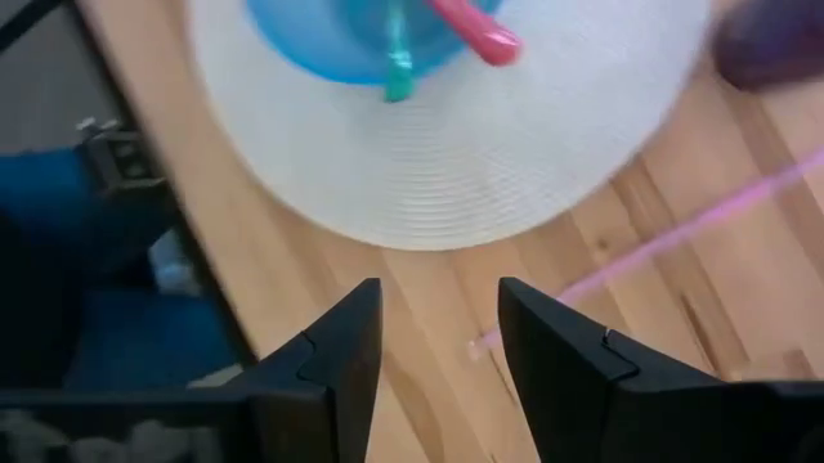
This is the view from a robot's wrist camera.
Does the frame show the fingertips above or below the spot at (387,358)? Above
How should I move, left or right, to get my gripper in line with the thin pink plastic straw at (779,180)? Right
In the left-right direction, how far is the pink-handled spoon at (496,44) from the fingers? 3.0 cm to the right
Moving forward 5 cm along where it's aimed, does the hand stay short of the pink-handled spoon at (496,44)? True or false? True
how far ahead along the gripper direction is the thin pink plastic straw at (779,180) 15.5 cm
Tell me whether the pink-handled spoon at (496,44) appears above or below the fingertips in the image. Above
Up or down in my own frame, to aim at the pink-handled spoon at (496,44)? Up
